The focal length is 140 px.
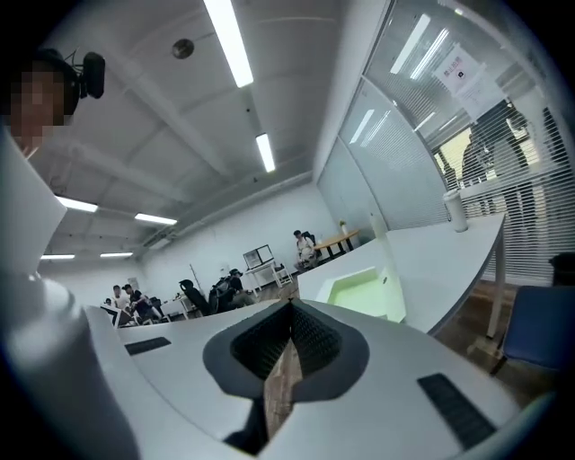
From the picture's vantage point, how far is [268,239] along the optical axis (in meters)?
3.89

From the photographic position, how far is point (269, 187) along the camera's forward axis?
350.9cm

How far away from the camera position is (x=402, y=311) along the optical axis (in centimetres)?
22.3

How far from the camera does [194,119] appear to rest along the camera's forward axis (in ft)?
5.53

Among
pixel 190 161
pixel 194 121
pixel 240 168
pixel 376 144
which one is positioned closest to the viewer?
pixel 376 144

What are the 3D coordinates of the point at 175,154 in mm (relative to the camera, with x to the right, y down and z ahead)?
(-2366, -1575, 2089)

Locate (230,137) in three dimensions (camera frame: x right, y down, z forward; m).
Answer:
(-1.291, -1.996, 2.433)

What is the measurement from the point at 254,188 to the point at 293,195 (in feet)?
3.87

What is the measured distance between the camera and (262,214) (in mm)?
3980

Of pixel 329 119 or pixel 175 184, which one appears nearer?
pixel 329 119

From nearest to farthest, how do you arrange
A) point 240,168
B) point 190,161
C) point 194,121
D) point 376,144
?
point 376,144 → point 194,121 → point 190,161 → point 240,168

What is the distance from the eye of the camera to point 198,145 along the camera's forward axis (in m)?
2.21

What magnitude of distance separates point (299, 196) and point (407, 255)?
3667 millimetres

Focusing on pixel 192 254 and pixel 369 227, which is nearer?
pixel 369 227

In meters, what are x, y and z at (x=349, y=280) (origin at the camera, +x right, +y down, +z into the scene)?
(0.251, 0.209, 0.543)

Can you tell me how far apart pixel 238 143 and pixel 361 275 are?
3386 mm

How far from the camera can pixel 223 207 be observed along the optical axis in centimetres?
352.9

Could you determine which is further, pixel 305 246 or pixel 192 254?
pixel 192 254

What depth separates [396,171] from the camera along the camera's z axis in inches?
48.83

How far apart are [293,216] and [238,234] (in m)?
1.71

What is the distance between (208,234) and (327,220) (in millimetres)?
3662

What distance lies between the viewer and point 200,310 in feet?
5.10

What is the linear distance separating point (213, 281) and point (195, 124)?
4.04 meters
